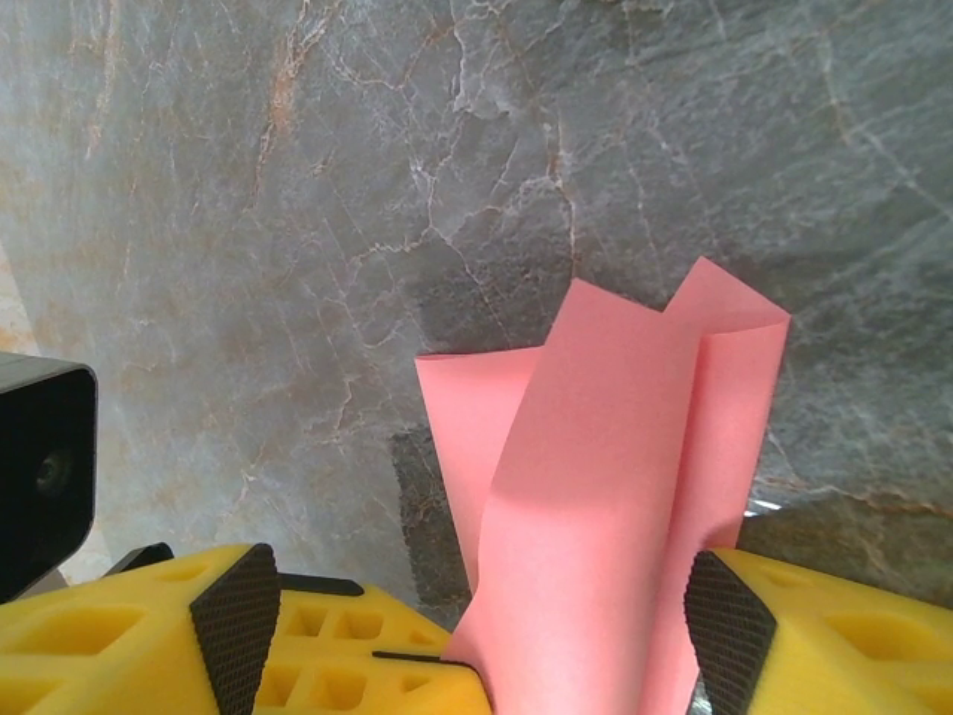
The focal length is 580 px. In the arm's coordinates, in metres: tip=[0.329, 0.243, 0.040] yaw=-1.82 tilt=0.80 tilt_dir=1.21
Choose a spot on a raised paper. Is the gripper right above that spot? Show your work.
Raised paper: pixel (626, 493)
Spot straight below the gripper: (495, 564)
Error right in the image: about 0.018 m
Error up in the image: about 0.018 m
Image right, in the arm's axes = (cos(yaw), sin(yaw)) = (cos(-1.82), sin(-1.82)) = (-0.247, -0.969)
Image up, in the arm's axes = (-sin(yaw), cos(yaw)) = (0.969, -0.247)
Move = error right * image right + error up * image up = 0.018 * (-0.247, -0.969) + 0.018 * (0.969, -0.247) = (0.013, -0.022) m
Target = tip + move = (0.329, 0.243) + (0.013, -0.022) = (0.342, 0.221) m
Length of the move = sqrt(0.013^2 + (-0.022)^2) = 0.026 m
Lined up (within 0.02 m)? 0.026 >= 0.02, so no
